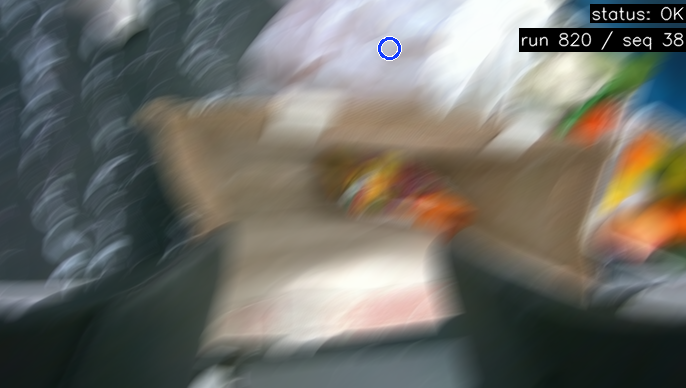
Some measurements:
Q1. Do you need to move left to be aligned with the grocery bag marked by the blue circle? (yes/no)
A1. No

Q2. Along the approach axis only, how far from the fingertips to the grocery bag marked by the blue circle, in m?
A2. I'd say 0.196 m.

